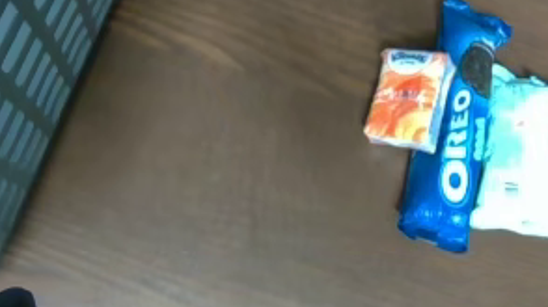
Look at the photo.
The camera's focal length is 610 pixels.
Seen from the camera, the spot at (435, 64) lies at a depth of 43.7 centimeters.
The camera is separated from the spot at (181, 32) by 48.0 centimeters.
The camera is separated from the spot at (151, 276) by 44.5 centimeters.
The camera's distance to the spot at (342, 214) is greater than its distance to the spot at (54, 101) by 6.0 centimeters.
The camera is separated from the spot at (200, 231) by 45.2 centimeters.
